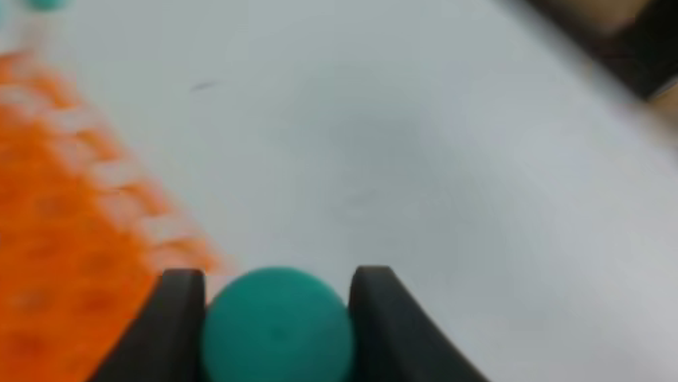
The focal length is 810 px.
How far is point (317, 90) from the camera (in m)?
0.573
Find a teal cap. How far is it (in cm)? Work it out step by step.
Location: (279, 342)
Endpoints: (202, 357), (352, 357)
Size in pixels = 352 - 202 = 150 px
Physical size ≈ 1.9 cm
Distance = focal length × physical size / size in pixels = 810 × 1.9 / 150 = 10.3 cm
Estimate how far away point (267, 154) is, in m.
0.518
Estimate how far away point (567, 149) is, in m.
0.638
